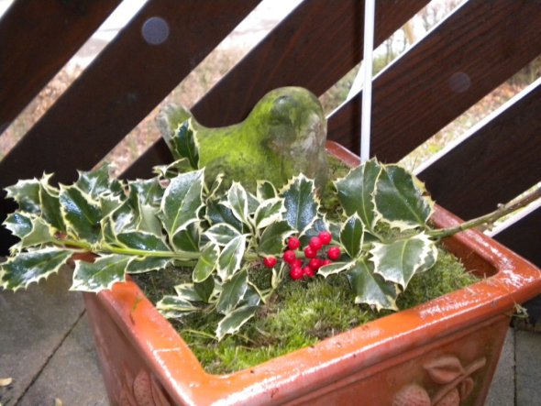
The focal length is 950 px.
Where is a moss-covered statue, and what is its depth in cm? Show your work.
Location: (256, 140)
Edges: (168, 144), (325, 137)
Span in the image = √((325 − 168)² + (144 − 137)²) = 157 px
Physical span ≈ 15.0 cm
Depth = focal length × physical span / span in the image = 950 × 15.0 / 157 = 90.8 cm
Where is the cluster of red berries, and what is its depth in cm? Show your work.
Location: (308, 255)
Edges: (265, 266), (337, 246)
Span in the image = √((337 − 265)² + (266 − 246)²) = 75 px
Physical span ≈ 6.5 cm
Depth = focal length × physical span / span in the image = 950 × 6.5 / 75 = 82.3 cm
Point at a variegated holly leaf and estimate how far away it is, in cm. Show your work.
Location: (182, 203)
Edges: (171, 242), (194, 170)
Span in the image = √((194 − 171)² + (242 − 170)²) = 76 px
Physical span ≈ 6.5 cm
Depth = focal length × physical span / span in the image = 950 × 6.5 / 76 = 81.2 cm
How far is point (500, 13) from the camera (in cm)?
109.4
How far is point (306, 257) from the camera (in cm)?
83.3
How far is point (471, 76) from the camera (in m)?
1.141
